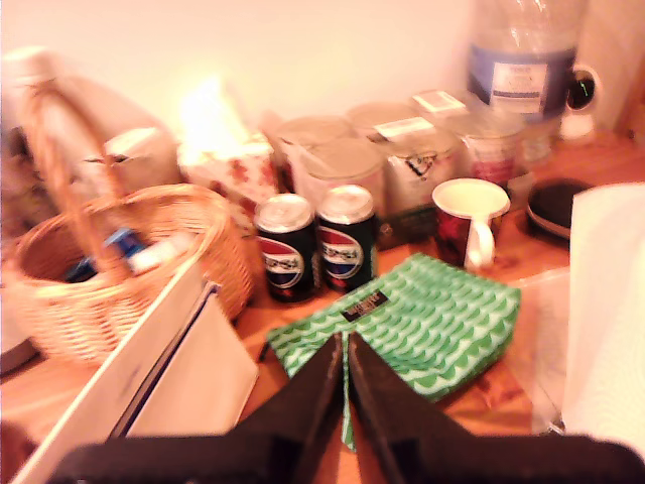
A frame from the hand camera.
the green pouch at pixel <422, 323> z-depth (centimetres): 43.8
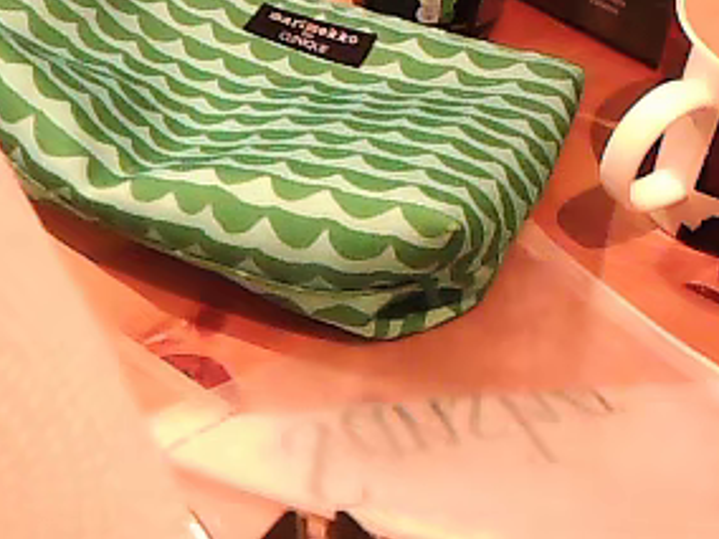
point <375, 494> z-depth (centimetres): 34.3
